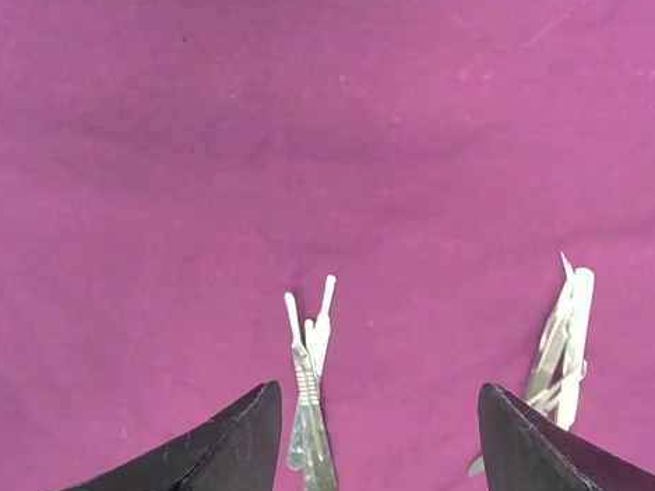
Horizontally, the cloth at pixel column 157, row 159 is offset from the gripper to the left.
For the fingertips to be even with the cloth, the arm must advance 156 mm.
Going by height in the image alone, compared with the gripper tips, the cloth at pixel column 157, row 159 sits higher.
